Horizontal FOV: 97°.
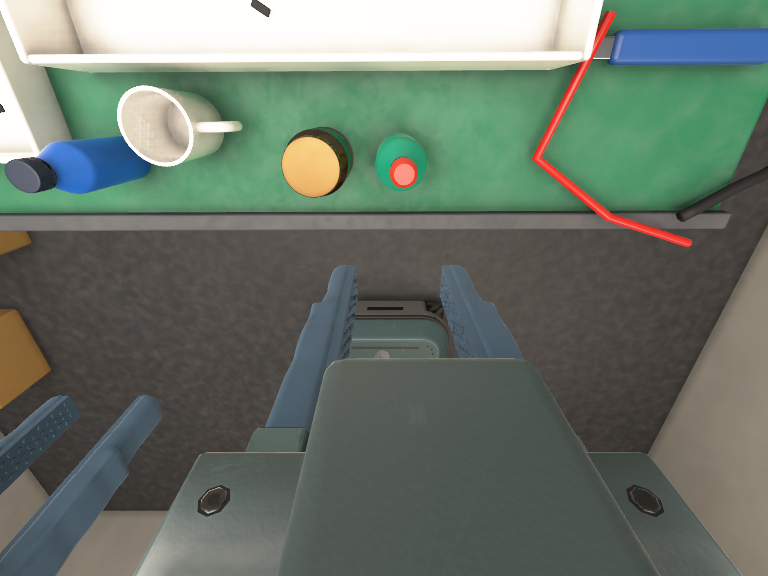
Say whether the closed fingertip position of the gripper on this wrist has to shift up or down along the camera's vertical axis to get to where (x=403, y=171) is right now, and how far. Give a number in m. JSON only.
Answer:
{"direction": "up", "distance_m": 0.109}

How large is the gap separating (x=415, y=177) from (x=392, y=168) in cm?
2.4

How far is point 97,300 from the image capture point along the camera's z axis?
143.8cm

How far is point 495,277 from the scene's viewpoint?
1.383m

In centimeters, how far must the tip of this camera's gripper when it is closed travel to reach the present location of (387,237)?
115.4

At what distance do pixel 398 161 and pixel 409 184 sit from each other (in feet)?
0.079

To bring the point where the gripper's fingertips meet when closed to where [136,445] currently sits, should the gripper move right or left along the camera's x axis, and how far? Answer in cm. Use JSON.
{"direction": "left", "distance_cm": 14.3}

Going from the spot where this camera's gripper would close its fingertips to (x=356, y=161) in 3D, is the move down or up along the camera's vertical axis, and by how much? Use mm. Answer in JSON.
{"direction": "up", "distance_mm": 172}

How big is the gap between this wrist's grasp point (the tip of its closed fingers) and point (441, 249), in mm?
1189

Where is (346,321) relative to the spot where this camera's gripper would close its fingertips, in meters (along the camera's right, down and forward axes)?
(-0.021, 0.016, -0.047)

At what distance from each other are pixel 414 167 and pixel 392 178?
0.077 ft

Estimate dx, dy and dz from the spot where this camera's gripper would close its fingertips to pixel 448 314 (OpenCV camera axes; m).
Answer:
(0.020, 0.015, -0.023)

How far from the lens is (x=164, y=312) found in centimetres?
146.4

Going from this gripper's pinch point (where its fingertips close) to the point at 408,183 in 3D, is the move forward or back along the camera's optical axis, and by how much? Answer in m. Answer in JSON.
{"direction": "forward", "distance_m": 0.166}

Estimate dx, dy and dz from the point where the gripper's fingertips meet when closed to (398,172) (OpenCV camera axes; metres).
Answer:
(0.007, -0.108, 0.161)

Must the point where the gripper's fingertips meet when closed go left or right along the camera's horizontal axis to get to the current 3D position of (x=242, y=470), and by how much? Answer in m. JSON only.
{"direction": "left", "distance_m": 0.031}

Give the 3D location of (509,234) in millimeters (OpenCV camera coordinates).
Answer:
(480, -204, 1300)

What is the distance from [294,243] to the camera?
131.9 centimetres

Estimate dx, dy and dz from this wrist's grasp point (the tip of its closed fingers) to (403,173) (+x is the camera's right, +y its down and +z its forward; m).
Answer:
(0.011, -0.107, 0.161)

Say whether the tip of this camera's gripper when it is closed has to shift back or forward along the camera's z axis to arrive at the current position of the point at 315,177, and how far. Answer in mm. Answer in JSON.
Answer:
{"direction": "forward", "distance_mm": 209}
